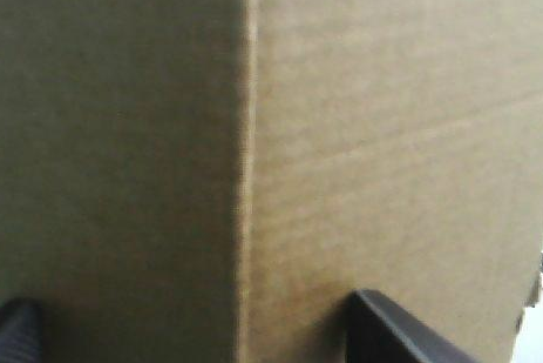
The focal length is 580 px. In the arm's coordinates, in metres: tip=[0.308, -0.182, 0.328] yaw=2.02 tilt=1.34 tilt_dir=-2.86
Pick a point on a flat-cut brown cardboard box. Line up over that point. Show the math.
Flat-cut brown cardboard box: pixel (181, 138)
Going straight down, the gripper lands at: (195, 337)
Gap right in the image ≈ -0.029 m
Gap up in the image ≈ 0.003 m
Image right, in the arm's axes = (cos(yaw), sin(yaw)) = (cos(2.02), sin(2.02)) = (-0.434, 0.901)
Image up, in the arm's axes = (-sin(yaw), cos(yaw)) = (-0.901, -0.434)
Move = gap right × image right + gap up × image up = -0.029 × (-0.434, 0.901) + 0.003 × (-0.901, -0.434) = (0.010, -0.027) m
Goal = tip + move = (0.308, -0.182) + (0.010, -0.027) = (0.318, -0.209) m
Length of the move = √(0.010² + (-0.027)²) = 0.029 m
Lined up before the move (within 0.02 m)? 0.029 ≥ 0.02, so no
